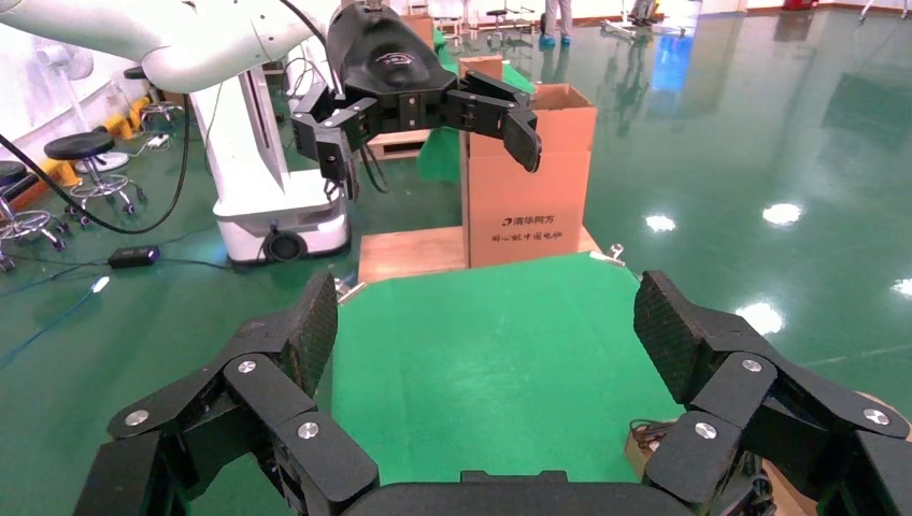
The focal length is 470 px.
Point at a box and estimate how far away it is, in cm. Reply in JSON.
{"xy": [524, 206], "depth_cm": 149.6}
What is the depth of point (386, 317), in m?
0.868
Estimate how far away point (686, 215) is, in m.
2.221
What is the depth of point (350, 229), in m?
2.294
